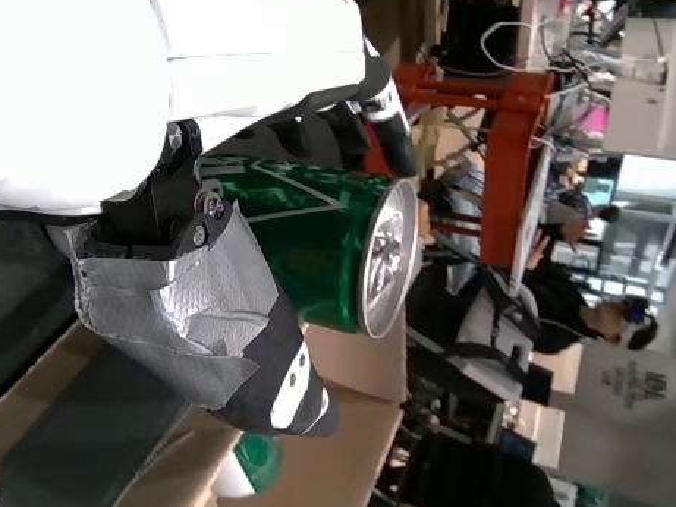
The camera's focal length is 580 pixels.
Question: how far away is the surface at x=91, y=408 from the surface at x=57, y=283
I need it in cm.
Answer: 5.5

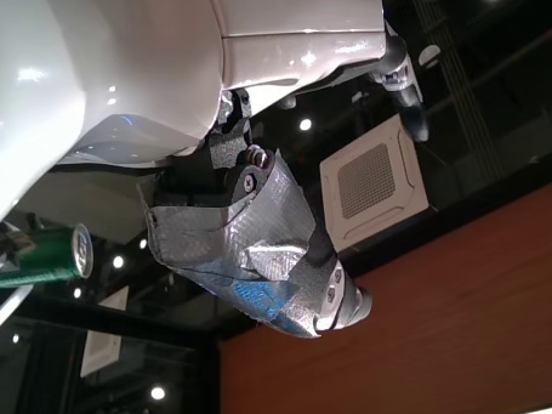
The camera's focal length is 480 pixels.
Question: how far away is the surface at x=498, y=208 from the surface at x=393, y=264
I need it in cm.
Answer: 18.2

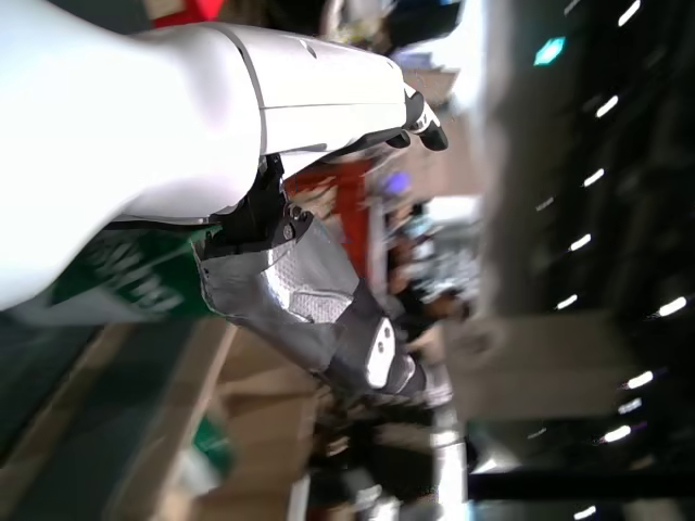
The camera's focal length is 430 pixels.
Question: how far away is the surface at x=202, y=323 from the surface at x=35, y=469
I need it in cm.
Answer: 10.7

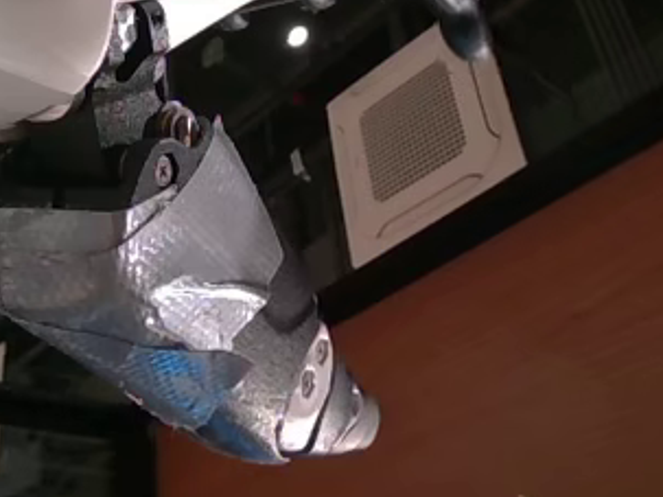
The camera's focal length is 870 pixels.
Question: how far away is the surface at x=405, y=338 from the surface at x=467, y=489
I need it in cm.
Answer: 14.4

